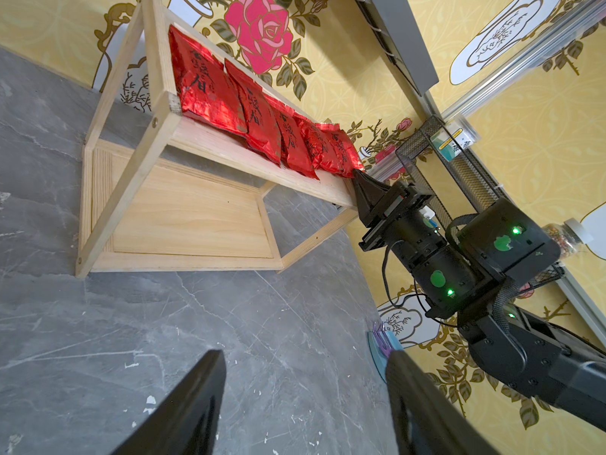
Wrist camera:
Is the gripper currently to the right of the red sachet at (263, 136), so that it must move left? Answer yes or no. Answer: yes
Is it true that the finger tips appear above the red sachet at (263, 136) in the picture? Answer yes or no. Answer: no
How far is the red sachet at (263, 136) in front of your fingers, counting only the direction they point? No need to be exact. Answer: approx. 174 millimetres
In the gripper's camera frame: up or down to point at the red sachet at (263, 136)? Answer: up
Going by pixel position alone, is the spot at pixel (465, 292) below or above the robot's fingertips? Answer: above
